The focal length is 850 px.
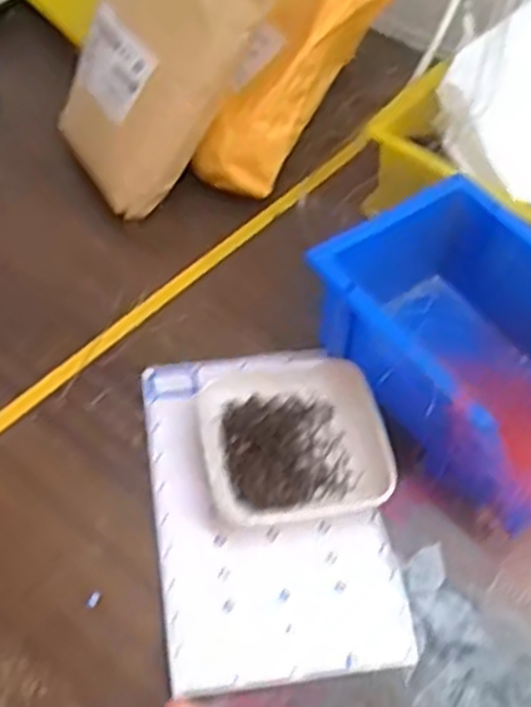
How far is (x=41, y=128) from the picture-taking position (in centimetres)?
65.8

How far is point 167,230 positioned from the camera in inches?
23.43

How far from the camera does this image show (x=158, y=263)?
0.574m

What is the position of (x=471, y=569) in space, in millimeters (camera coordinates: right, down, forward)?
(108, 114, 442)

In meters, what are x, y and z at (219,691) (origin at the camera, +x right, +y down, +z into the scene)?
(-0.021, 0.158, 0.393)

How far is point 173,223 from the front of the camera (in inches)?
23.64

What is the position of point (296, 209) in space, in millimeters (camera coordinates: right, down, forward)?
(22, -102, 612)

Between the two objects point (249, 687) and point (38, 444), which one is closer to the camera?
point (249, 687)

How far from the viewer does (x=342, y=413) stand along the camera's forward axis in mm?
501

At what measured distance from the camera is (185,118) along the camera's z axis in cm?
56.1

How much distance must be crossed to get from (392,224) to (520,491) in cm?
17.1

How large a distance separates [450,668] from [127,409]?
23.0 centimetres

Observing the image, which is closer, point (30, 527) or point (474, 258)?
point (30, 527)

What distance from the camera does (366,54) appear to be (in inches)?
27.04

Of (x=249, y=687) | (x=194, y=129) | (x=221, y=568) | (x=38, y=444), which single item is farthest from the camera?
(x=194, y=129)

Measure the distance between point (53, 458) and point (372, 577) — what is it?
0.188 m

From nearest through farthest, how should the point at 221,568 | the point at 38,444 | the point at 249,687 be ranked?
the point at 249,687
the point at 221,568
the point at 38,444

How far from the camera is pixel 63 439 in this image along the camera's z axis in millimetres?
486

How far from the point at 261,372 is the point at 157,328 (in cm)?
8.0

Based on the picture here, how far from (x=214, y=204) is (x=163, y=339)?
0.405 feet

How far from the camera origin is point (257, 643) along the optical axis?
407mm

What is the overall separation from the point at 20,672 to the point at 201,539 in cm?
10.9
